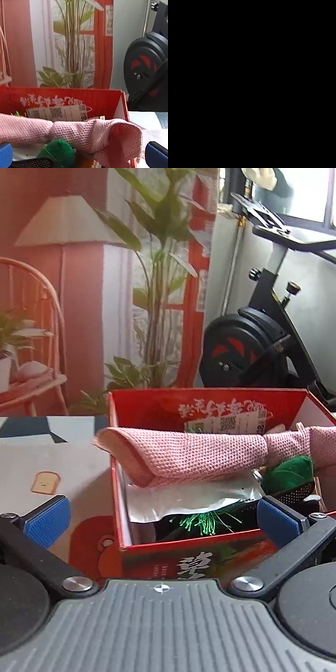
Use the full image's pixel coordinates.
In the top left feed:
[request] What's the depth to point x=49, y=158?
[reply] 25.8 cm
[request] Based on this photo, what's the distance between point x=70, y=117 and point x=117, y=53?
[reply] 105.2 cm
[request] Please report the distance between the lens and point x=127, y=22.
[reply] 135.0 cm
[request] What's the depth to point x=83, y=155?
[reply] 30.7 cm
